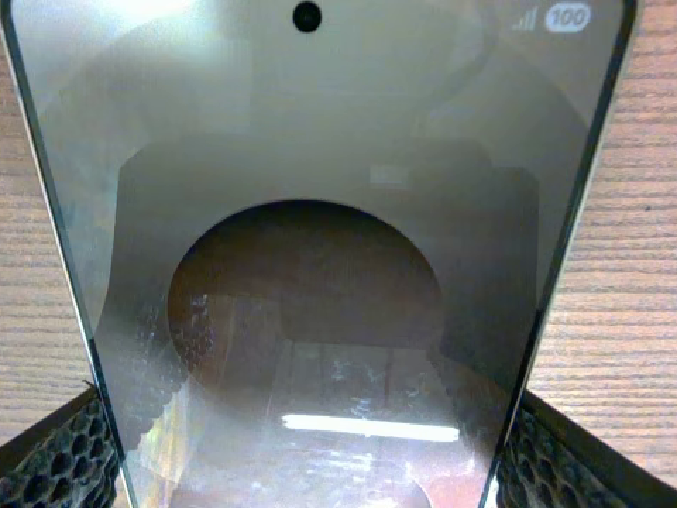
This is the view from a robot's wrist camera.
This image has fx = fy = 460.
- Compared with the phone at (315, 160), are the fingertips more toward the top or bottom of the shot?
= bottom
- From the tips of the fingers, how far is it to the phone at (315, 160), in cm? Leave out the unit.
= 5.5
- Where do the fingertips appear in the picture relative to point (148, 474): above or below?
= above
